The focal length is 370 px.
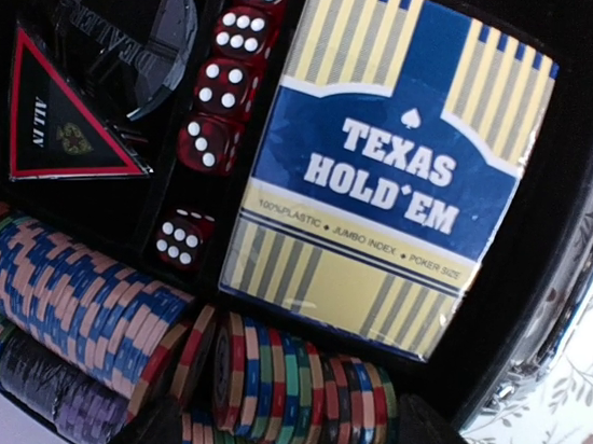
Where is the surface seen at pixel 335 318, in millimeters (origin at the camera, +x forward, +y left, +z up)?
(99, -11, -27)

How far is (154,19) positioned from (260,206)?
7.1cm

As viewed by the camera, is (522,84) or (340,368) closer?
(522,84)

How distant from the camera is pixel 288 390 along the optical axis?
0.295ft

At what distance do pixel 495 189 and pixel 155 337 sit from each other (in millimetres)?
97

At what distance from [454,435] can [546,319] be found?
76 millimetres

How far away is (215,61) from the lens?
0.305 ft

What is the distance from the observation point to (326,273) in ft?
0.31

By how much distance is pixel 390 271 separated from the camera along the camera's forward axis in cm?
9.3

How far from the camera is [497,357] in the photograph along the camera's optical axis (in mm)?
83

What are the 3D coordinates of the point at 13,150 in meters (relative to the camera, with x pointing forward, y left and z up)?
(0.103, 0.101, 0.026)

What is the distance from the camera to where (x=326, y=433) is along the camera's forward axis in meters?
0.09

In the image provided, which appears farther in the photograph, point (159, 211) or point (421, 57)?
point (159, 211)

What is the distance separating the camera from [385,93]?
0.08 m

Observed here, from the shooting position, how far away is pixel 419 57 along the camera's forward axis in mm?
78

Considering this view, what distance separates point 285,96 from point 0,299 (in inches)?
4.36

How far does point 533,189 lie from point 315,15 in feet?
0.23

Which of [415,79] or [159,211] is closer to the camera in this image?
[415,79]

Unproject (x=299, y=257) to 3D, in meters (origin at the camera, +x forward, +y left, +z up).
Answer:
(0.095, -0.001, -0.009)

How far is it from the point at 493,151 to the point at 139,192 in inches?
4.00

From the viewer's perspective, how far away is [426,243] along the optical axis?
0.09 m
